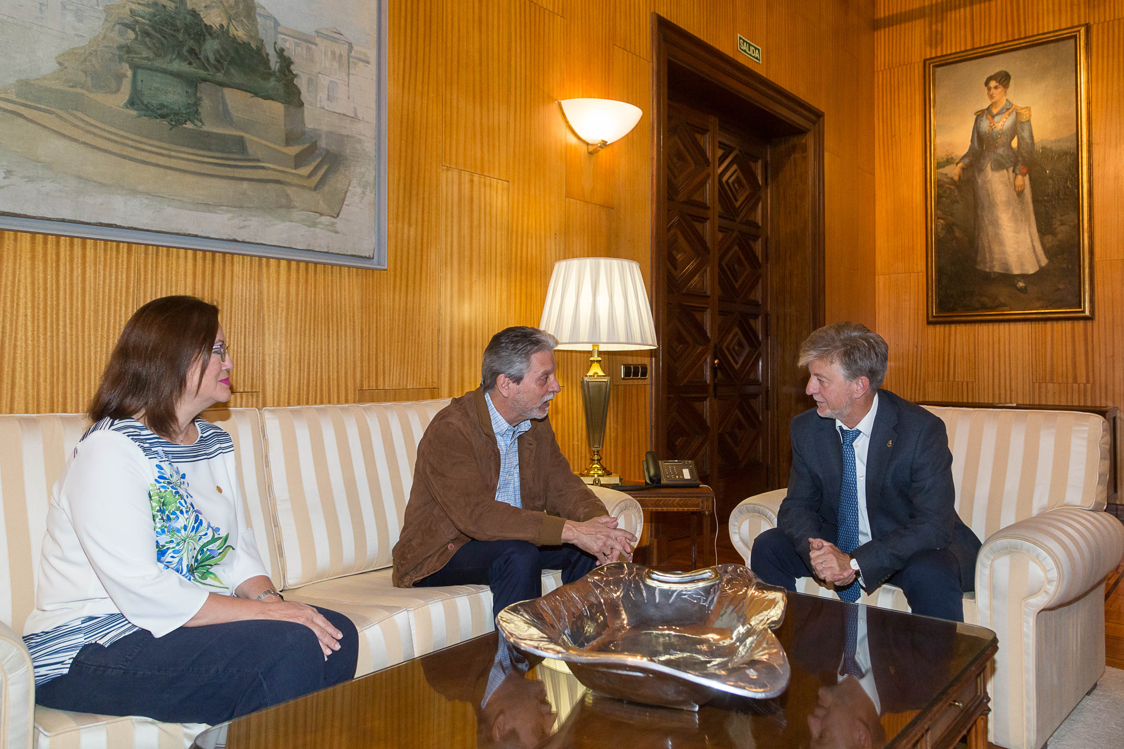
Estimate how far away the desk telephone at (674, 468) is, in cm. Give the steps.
Edge pixels: (643, 467), (696, 472)
Physical size across the line of sight ≈ 23.3 cm
Apparent size = sqrt((696 - 643)^2 + (472 - 467)^2) = 53 px
Focal length ≈ 800 px
Distance from the camera = focal length * physical size / apparent size = 800 * 23.3 / 53 = 351.7 cm
